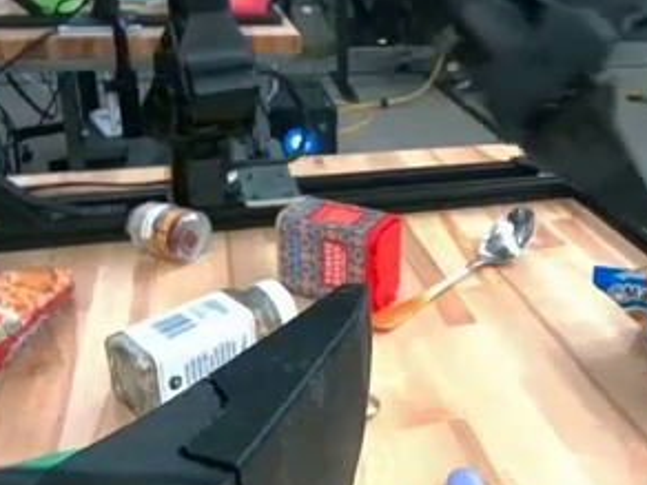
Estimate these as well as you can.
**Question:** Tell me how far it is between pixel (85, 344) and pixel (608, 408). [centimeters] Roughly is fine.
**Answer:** 34 cm

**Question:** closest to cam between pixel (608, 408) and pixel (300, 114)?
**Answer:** Pixel (608, 408)

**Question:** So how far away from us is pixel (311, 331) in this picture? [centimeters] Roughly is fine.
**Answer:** 9 cm

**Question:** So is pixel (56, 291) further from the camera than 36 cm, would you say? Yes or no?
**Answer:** Yes

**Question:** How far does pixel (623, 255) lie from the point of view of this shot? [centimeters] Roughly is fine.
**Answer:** 59 cm

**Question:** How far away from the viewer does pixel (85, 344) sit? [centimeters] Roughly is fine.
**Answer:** 52 cm

